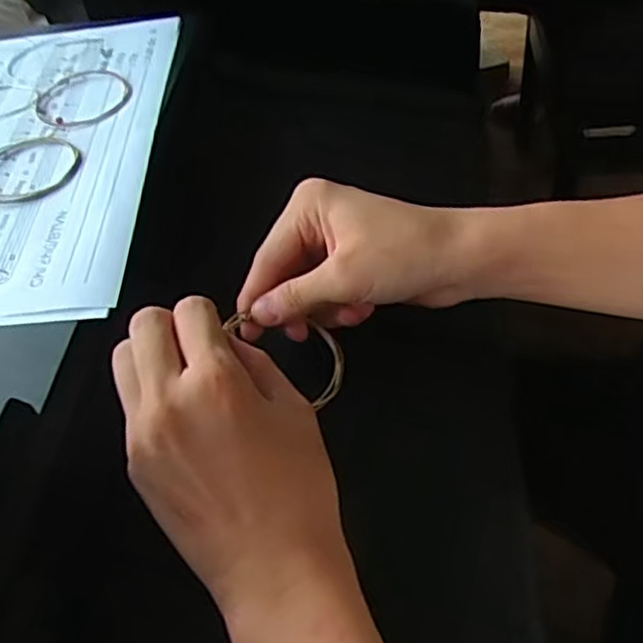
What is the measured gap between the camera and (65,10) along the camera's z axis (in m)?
0.75

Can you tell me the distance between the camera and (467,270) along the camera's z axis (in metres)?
0.34

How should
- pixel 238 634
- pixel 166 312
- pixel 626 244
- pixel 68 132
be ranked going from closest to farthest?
1. pixel 238 634
2. pixel 166 312
3. pixel 626 244
4. pixel 68 132

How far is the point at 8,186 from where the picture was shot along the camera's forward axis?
0.40 metres

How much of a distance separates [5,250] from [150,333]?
132 millimetres

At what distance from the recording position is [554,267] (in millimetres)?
335

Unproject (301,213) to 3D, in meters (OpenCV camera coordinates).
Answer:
(-0.010, -0.056, 0.354)

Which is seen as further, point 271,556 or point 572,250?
point 572,250

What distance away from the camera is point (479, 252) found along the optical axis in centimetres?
33.3

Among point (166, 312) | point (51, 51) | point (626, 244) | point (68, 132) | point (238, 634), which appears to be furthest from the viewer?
point (51, 51)

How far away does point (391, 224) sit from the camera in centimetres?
33.3

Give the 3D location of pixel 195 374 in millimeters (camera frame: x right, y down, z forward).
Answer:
(-49, 21, 263)

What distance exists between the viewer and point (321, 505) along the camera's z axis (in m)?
0.27

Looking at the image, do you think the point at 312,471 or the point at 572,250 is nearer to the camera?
the point at 312,471

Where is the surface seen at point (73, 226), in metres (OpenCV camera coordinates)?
(-0.134, -0.051, 0.366)

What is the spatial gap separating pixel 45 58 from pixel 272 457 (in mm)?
385

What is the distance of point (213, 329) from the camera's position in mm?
282

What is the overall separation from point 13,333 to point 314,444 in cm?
15.2

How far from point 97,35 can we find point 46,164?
16.5cm

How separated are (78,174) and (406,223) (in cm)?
20.0

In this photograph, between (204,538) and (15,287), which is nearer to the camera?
(204,538)

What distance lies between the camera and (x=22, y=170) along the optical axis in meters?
0.41

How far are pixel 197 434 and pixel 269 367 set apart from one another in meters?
0.07
